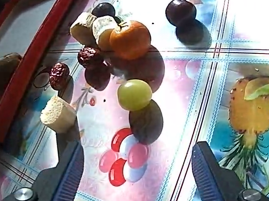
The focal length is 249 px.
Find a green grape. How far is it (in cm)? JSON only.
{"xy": [134, 93], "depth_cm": 17.7}
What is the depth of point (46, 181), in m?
0.08
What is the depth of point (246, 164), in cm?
13.2
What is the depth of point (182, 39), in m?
0.21
